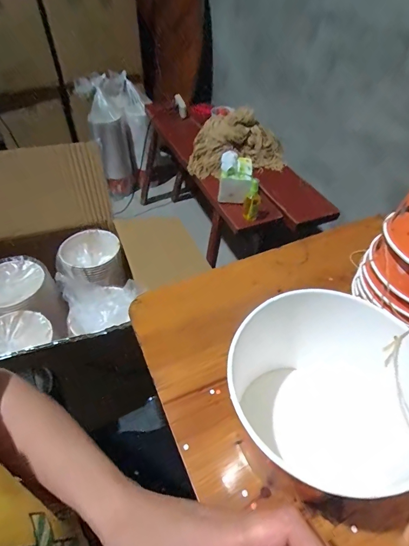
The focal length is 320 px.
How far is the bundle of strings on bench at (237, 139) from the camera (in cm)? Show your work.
Edge pixels: (187, 165), (284, 165)
Physical span ≈ 33.8 cm
Apparent span = 284 - 187 = 97 px
Distance = focal length × physical span / apparent span = 320 × 33.8 / 97 = 111.5 cm
